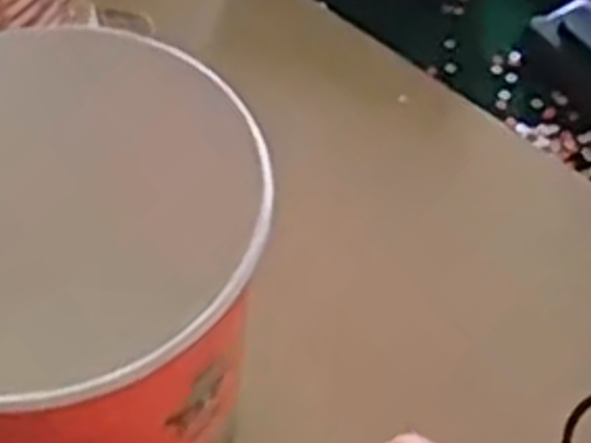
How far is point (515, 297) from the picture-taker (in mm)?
590

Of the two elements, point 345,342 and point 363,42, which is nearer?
point 345,342

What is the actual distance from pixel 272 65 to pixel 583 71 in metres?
0.160

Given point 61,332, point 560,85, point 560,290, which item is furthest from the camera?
point 560,85

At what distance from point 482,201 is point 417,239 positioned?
0.119 feet

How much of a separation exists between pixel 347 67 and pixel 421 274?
12.4cm

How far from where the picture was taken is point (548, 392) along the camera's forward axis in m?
0.572

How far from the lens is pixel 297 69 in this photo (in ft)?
2.161

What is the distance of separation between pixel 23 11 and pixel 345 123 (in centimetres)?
17.4

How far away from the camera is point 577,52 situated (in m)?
0.647

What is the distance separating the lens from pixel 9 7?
53.6 centimetres

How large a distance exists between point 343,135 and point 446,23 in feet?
0.328

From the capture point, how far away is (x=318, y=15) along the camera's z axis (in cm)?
68.1

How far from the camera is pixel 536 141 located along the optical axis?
63.3 cm

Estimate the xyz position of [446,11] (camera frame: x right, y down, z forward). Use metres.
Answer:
(0.083, -0.116, 0.689)

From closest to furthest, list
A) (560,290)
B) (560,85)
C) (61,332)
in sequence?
(61,332) < (560,290) < (560,85)

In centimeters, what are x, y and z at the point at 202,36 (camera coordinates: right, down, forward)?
(-5.1, -10.1, 67.7)

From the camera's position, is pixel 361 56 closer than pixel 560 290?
No

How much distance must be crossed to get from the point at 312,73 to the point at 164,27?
0.284 feet

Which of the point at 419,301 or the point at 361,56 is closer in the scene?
the point at 419,301

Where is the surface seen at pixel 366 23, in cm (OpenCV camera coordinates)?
(3.9, -10.8, 68.3)

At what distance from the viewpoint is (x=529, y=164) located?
2.026 ft

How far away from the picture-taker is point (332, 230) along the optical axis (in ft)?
1.988
